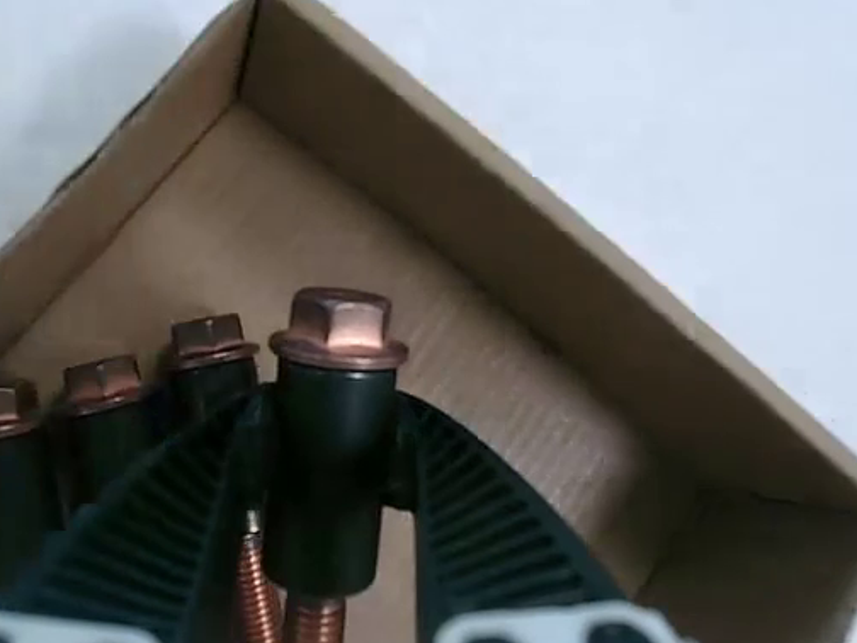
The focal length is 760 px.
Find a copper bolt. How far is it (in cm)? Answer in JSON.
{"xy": [339, 327], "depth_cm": 12.1}
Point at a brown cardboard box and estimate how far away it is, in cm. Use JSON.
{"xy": [286, 162], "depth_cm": 17.6}
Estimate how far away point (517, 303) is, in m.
0.176
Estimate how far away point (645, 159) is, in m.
0.194
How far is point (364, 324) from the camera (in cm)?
12.3
